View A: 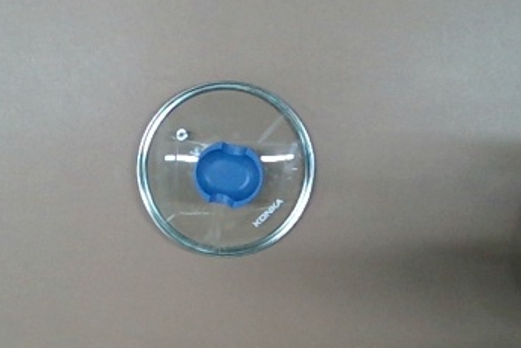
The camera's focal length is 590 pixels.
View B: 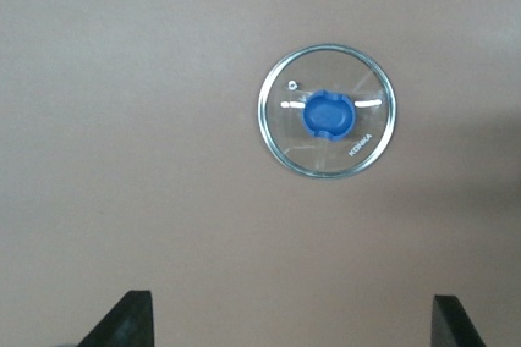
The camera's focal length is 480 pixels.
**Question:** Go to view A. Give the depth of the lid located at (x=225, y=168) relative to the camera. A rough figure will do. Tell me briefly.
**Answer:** 52 centimeters, roughly.

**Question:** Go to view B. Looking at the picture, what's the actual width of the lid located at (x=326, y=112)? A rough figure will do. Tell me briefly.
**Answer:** Best guess: 17 centimeters.

